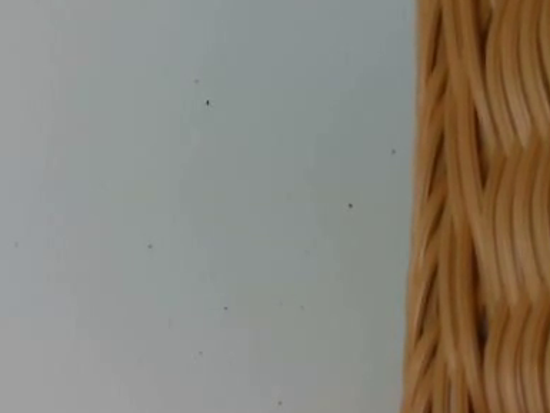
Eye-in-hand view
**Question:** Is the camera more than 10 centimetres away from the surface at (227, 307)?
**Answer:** Yes

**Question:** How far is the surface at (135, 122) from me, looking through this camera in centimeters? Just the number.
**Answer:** 24.2

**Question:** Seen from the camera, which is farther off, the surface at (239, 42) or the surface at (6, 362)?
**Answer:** surface at (239, 42)

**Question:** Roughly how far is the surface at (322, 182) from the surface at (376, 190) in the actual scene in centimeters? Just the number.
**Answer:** 1.7

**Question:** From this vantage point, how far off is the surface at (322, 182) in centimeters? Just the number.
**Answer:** 25.7

